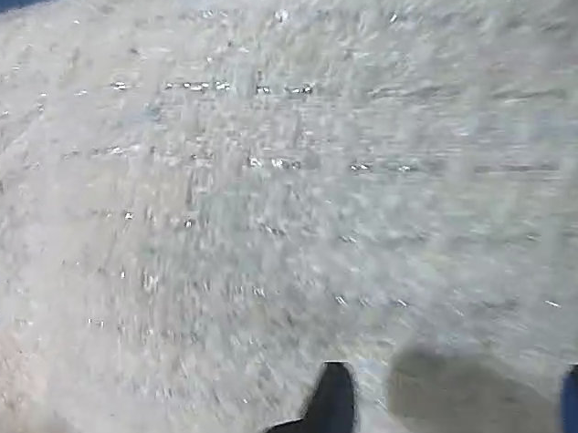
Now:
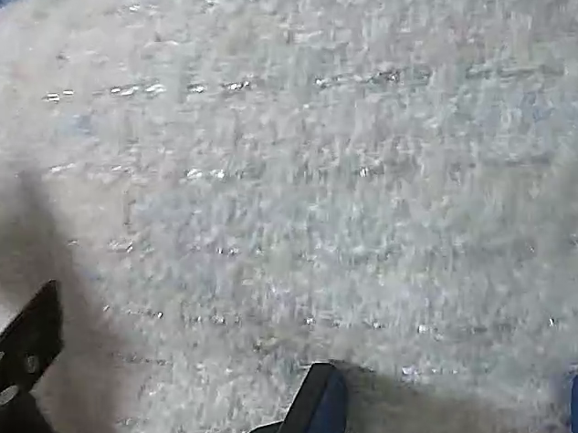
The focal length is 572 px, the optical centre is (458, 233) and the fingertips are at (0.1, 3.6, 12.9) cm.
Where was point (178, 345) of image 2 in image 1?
[217, 316]
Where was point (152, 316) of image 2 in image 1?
[198, 287]
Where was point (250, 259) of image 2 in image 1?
[296, 239]
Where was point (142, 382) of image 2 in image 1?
[176, 356]
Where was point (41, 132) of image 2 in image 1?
[105, 116]
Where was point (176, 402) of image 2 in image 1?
[210, 374]
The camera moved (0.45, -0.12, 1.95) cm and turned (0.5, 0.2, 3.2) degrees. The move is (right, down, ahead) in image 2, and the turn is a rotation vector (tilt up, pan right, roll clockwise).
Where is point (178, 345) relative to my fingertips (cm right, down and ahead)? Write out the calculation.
Same point in image 1: (217, 316)
Lens distortion: too large to triangulate
Depth ≈ 13.5 cm
Right of the camera ≈ -7.4 cm
Down from the camera ≈ 2.9 cm
Offset = (right, down, depth) − fingertips = (-7.4, 2.9, 13.5) − (0.1, 3.6, 12.9) = (-7.5, -0.7, 0.6) cm
Between the fingers? no
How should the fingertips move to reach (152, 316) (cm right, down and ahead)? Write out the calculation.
Same point in image 1: (198, 287)
Lens distortion: too large to triangulate
Depth ≈ 13.5 cm
Right of the camera ≈ -8.1 cm
Down from the camera ≈ 2.2 cm
Offset = (right, down, depth) − fingertips = (-8.1, 2.2, 13.5) − (0.1, 3.6, 12.9) = (-8.2, -1.4, 0.6) cm
Between the fingers? no
